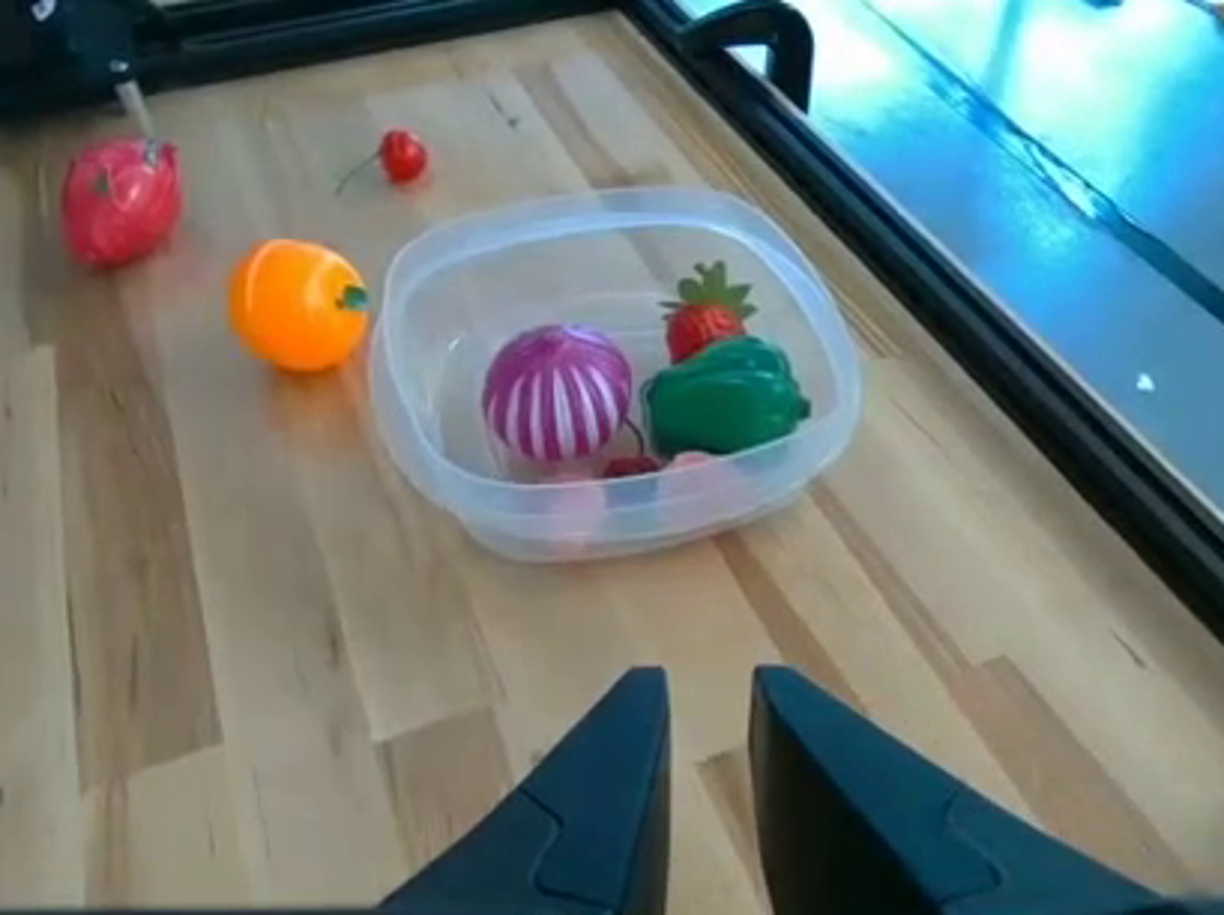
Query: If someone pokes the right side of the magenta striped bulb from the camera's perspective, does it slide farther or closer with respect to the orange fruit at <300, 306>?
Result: Closer.
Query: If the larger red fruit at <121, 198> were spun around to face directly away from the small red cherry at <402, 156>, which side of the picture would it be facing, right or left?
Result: Left.
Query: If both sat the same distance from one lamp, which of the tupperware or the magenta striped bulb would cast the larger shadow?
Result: The tupperware.
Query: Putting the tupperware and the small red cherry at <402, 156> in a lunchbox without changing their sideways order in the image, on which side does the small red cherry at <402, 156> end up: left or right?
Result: Left.
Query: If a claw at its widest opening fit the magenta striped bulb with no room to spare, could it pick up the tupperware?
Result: No.
